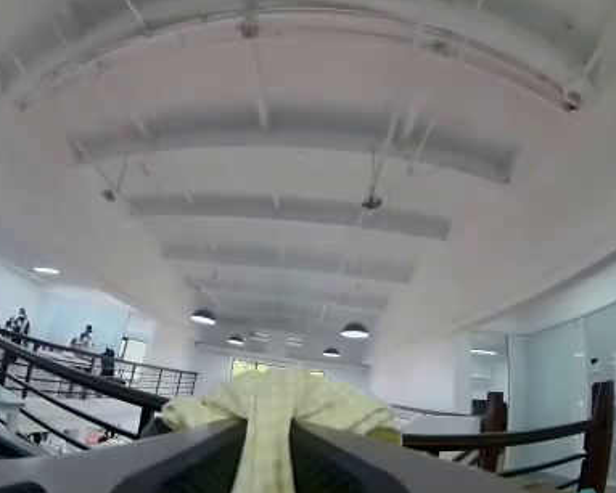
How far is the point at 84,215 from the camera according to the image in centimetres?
316.6

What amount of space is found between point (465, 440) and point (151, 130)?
393.2 centimetres

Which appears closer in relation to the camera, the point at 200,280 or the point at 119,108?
the point at 119,108

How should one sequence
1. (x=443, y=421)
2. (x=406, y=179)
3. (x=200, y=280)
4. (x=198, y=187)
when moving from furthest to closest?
(x=200, y=280) → (x=198, y=187) → (x=406, y=179) → (x=443, y=421)

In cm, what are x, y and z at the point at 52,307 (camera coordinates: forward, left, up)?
(369.0, 585.8, -107.8)

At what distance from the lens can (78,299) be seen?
418.3cm

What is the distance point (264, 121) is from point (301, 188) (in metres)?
1.053

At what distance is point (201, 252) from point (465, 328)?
485.5 centimetres

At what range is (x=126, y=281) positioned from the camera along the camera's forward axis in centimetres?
404.0

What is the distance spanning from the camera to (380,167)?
2355mm

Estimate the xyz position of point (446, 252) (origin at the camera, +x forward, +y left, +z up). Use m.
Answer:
(3.803, -2.246, -0.034)

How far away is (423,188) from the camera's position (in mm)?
3032

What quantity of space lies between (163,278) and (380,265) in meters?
4.650

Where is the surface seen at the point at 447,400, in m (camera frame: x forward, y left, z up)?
(3.100, -2.290, -2.270)

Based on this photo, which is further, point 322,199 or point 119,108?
point 322,199

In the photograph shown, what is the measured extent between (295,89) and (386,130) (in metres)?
0.990

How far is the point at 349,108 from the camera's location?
2328 mm

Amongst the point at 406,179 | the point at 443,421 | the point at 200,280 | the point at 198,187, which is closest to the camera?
the point at 443,421

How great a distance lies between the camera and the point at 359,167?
9.609ft

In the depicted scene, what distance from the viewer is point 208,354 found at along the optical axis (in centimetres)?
542.3

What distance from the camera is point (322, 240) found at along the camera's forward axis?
4.193 m

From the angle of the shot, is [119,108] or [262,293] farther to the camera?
[262,293]

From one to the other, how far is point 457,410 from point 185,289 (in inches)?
242.31
